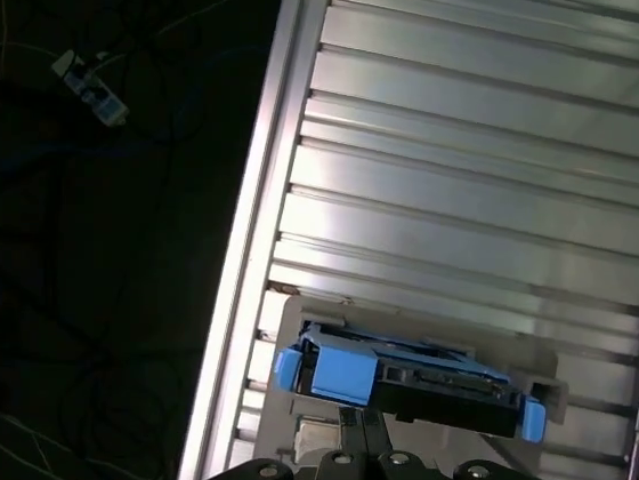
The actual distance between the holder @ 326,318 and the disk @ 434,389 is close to 13.3 centimeters.
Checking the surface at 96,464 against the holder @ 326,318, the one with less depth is the holder @ 326,318.
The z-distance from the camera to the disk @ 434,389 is 19.8 centimeters.
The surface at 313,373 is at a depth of 19.9 centimeters.
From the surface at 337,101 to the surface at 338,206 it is 8.6 centimeters.
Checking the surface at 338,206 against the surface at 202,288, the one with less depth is the surface at 338,206.
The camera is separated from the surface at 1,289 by 117.7 centimeters.
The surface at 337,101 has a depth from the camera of 37.1 centimeters.
